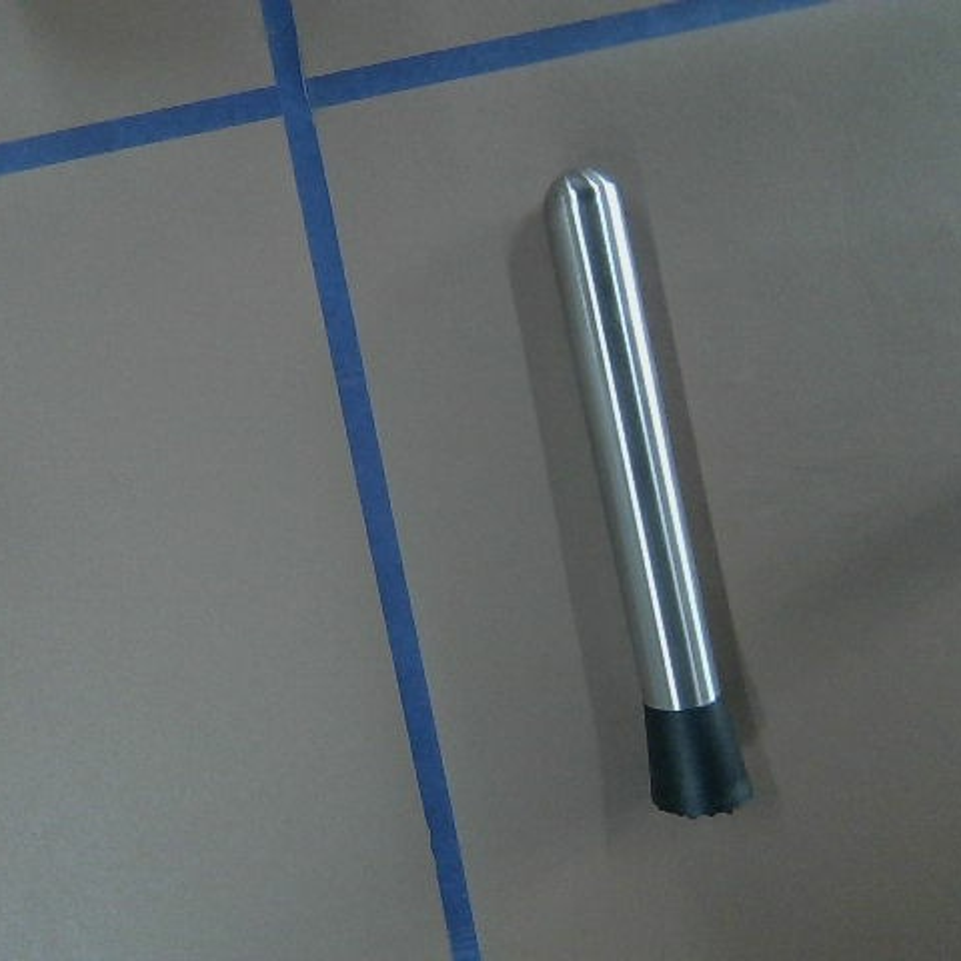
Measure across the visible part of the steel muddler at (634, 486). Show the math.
Actual size ~ 20.8 cm
Endpoints: (568, 176), (706, 816)
Apparent size = sqrt((706 - 568)**2 + (816 - 176)**2) = 655 px
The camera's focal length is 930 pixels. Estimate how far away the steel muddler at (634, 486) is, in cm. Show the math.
Distance from the camera = focal length * actual size / apparent size = 930 * 20.8 / 655 = 29.5 cm
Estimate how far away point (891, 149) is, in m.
0.30
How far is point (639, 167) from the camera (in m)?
0.30
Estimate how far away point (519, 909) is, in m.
0.32
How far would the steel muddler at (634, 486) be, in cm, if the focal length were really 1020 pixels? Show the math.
Distance from the camera = focal length * actual size / apparent size = 1020 * 20.8 / 655 = 32.4 cm
